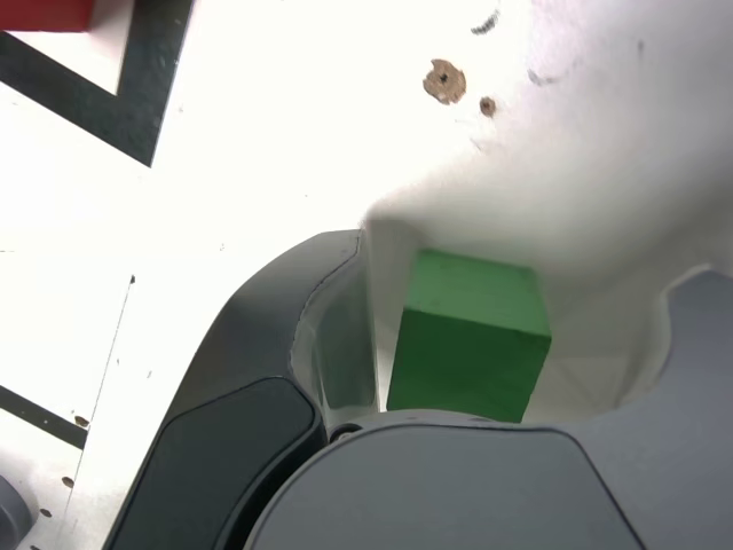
camera range to the green cube at (x=470, y=335) ... 119 millimetres
camera range to the spot at pixel (x=56, y=495) ... 287 millimetres
camera range to the spot at pixel (x=109, y=358) ... 215 millimetres
camera range to the spot at pixel (x=48, y=265) ... 196 millimetres
